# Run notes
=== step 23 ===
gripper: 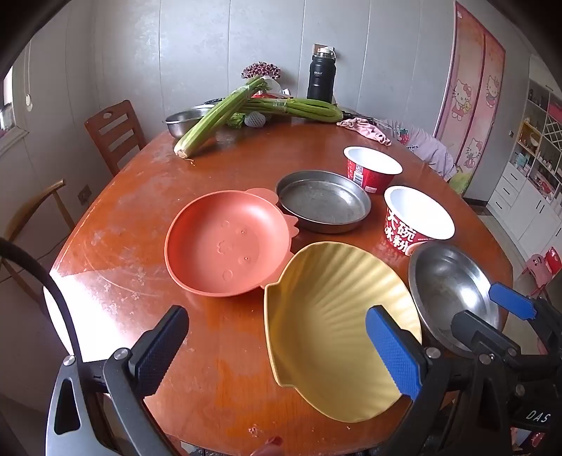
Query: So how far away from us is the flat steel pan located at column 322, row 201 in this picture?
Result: 313 millimetres
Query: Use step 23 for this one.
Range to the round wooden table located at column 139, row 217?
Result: 278 millimetres
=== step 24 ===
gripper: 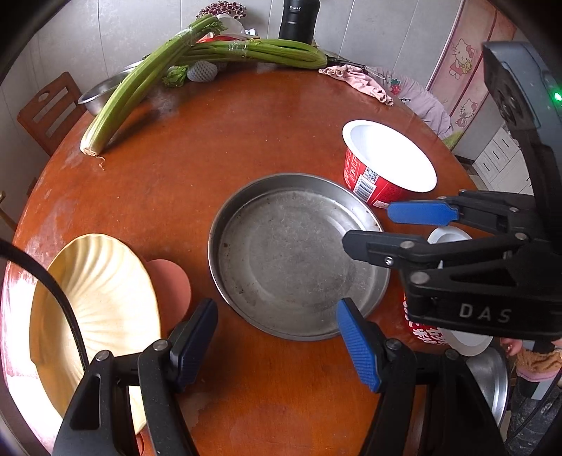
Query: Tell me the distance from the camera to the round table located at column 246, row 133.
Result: 241 millimetres
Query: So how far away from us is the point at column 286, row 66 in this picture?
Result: 410 millimetres
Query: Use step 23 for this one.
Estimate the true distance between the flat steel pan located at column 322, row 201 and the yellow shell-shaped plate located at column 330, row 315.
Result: 188 millimetres
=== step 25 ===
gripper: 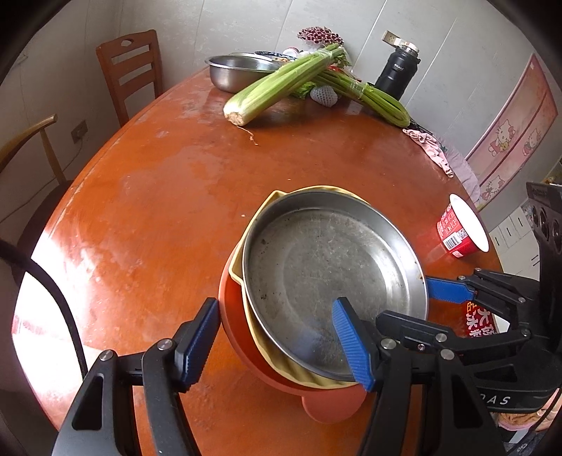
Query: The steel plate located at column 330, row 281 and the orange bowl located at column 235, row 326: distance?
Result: 71 millimetres
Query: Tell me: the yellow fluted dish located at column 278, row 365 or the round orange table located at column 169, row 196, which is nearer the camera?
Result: the yellow fluted dish
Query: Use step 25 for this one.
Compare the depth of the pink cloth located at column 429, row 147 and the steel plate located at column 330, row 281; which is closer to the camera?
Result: the steel plate
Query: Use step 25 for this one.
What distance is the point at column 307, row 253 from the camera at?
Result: 149 millimetres
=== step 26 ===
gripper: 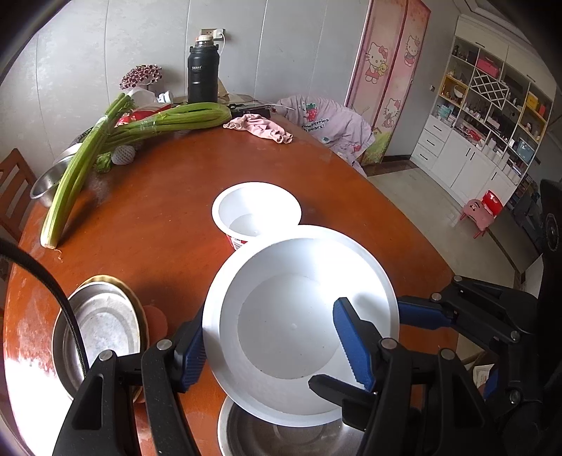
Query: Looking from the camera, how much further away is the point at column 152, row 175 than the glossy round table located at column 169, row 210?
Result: 56 millimetres
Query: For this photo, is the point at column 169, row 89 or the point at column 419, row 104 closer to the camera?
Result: the point at column 169, row 89
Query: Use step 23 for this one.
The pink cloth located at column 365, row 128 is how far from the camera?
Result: 584 millimetres
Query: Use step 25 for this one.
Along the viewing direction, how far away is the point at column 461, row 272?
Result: 244 millimetres
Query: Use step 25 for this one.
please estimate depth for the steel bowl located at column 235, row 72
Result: 284 millimetres
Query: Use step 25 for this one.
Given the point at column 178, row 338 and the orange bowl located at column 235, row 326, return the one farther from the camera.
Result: the orange bowl located at column 235, row 326
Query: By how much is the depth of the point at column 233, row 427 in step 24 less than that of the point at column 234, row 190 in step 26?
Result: 172 millimetres
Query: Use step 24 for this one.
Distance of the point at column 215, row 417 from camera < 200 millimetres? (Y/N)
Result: Y
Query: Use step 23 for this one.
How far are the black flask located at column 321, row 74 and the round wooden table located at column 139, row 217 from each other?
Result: 760 millimetres
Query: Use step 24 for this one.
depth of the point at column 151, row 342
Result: 100 millimetres
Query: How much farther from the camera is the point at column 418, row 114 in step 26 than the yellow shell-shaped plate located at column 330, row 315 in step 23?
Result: 1634 millimetres
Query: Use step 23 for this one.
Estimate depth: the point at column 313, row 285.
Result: 186 millimetres
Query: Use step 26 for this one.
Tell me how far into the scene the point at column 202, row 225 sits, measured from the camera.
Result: 302 millimetres
